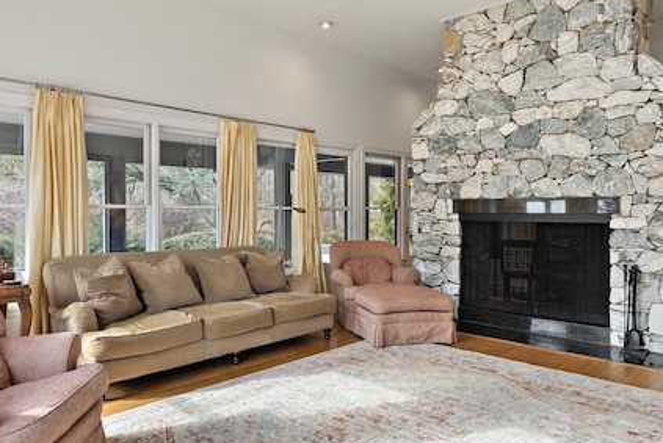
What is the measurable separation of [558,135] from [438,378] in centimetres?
284

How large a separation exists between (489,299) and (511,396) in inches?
96.4

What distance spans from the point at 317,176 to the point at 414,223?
1.34 meters

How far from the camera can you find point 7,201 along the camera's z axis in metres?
4.05

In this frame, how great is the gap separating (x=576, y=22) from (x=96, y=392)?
16.9 feet

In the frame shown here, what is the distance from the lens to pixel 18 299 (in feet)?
11.1

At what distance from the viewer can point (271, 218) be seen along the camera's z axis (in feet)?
20.0

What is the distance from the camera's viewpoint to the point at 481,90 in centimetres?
576

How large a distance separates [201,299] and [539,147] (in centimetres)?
365

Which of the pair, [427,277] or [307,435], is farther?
[427,277]

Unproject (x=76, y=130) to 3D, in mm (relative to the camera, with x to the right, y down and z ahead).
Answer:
(-2136, -754, 4259)

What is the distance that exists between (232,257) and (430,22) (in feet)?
11.5

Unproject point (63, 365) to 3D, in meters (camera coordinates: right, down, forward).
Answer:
(-1.33, 0.71, 2.46)

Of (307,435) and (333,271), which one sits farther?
(333,271)

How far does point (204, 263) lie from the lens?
15.2 ft

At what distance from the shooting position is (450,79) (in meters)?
6.04

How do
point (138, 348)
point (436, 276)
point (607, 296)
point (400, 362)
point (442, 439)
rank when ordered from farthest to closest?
point (436, 276) → point (607, 296) → point (400, 362) → point (138, 348) → point (442, 439)

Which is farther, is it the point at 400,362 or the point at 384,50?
the point at 384,50

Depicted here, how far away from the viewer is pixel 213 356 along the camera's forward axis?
3.90 meters

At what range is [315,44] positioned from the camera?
652cm

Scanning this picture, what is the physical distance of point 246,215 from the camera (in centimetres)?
557

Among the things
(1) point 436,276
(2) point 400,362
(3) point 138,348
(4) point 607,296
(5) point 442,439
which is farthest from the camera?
(1) point 436,276

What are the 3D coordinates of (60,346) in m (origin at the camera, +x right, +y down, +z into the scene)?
(-1.36, 0.63, 2.49)
